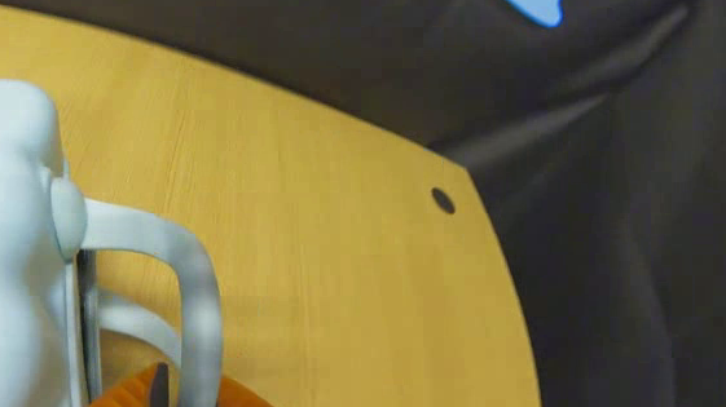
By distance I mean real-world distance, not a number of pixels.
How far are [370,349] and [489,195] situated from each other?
537mm

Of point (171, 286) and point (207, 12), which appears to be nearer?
point (171, 286)

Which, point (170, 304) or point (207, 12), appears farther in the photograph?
point (207, 12)

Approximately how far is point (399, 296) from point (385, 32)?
1.279 feet

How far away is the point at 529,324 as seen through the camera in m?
0.742

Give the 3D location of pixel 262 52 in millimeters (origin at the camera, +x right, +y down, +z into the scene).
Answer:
(-126, -241, 533)

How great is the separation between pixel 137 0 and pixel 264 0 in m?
0.166

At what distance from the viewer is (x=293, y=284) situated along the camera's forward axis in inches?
14.73

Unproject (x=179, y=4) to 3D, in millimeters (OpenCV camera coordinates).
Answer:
(-210, -298, 440)

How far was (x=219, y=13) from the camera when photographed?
0.466 meters

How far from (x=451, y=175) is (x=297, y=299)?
20.16 inches

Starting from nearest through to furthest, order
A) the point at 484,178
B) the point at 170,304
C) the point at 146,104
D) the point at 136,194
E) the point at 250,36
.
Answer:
1. the point at 170,304
2. the point at 136,194
3. the point at 146,104
4. the point at 250,36
5. the point at 484,178

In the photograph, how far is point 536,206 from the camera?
798mm

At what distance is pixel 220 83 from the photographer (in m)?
0.525

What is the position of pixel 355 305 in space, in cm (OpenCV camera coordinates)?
(-0.3, 11.5, 41.0)

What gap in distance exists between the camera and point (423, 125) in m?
0.709

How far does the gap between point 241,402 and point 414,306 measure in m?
0.380

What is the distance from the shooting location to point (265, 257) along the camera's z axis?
0.374 m

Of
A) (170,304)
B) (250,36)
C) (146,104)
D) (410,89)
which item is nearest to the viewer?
(170,304)

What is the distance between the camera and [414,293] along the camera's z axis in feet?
1.598

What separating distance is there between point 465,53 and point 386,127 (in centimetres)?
20.0

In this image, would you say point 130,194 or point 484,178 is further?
point 484,178

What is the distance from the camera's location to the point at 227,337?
0.295 meters
